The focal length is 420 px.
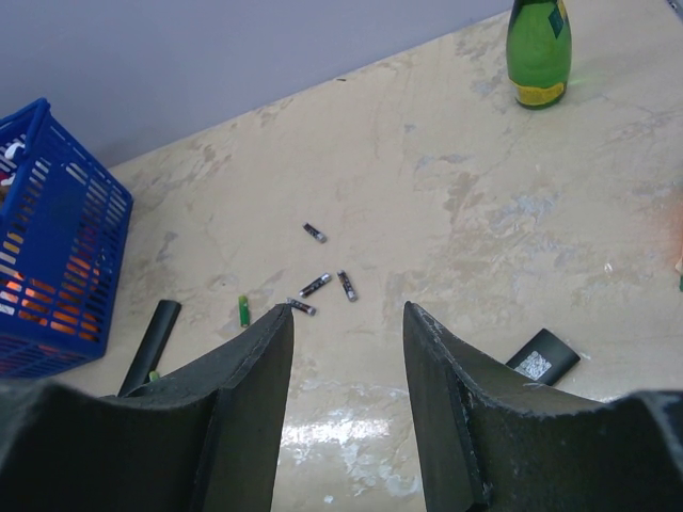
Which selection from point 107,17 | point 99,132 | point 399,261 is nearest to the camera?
point 399,261

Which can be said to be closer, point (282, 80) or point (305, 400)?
point (305, 400)

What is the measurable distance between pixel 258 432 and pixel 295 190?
542mm

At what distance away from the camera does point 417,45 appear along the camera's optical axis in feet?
2.190

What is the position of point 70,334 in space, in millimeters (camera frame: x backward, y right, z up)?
(-560, -376, -97)

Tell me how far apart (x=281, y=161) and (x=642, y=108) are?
477 mm

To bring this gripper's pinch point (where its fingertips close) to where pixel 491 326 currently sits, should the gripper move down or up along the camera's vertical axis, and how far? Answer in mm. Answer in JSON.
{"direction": "down", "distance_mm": 45}

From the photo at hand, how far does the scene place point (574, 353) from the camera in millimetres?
357

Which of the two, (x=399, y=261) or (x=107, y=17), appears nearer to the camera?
(x=399, y=261)

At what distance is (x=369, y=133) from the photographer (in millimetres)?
611

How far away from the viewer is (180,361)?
54.7 centimetres

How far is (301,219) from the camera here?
1.916 feet

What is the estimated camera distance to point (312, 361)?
1.544 ft

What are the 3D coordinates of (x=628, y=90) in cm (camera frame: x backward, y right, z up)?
(-47.5, 31.9, 19.8)

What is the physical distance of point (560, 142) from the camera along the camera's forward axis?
47.7 centimetres

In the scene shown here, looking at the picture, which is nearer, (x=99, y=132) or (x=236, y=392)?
(x=236, y=392)

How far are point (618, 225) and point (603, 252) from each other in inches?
1.29

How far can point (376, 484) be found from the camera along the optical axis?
0.383 meters

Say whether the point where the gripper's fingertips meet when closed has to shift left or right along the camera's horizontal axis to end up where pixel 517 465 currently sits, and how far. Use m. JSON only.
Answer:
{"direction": "right", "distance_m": 0.023}

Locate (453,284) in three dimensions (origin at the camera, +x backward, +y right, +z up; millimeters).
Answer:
(-447, 110, -23)

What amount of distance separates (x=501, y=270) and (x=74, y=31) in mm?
722

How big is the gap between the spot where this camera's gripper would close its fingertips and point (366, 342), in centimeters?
31.4

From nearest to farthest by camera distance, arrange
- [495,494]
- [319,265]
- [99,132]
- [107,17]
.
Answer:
[495,494], [319,265], [107,17], [99,132]

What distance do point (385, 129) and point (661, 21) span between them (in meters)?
0.354

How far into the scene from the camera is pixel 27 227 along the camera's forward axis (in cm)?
54.0

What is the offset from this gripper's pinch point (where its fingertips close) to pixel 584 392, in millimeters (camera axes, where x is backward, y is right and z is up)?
(-203, 200, -92)

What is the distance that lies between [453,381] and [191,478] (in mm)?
48
